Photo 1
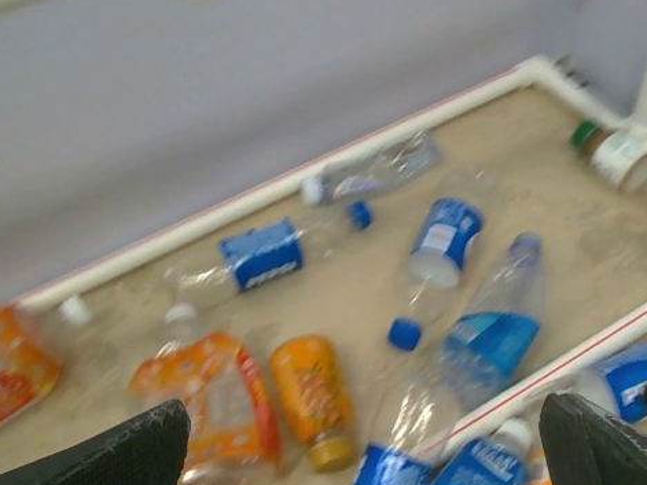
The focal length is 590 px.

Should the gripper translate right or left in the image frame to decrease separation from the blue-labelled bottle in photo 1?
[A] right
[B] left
A
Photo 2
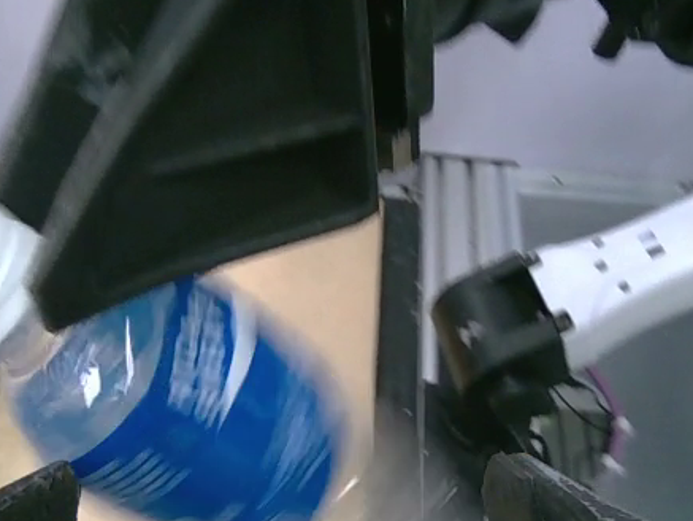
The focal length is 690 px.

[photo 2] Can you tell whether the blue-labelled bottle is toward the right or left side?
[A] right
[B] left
B
